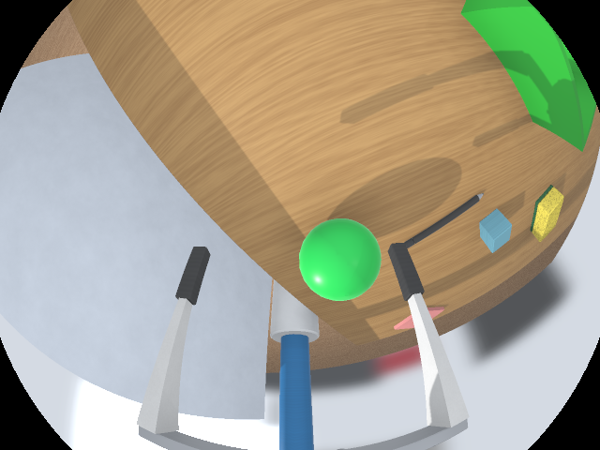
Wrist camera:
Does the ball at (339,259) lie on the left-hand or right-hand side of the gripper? right
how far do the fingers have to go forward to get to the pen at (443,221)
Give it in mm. about 52 mm
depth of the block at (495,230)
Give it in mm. about 156 mm
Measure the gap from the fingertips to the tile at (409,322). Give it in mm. about 380 mm
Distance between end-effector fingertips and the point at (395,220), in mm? about 114 mm
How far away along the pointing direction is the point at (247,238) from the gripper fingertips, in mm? about 57 mm
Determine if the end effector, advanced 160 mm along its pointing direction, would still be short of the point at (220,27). no
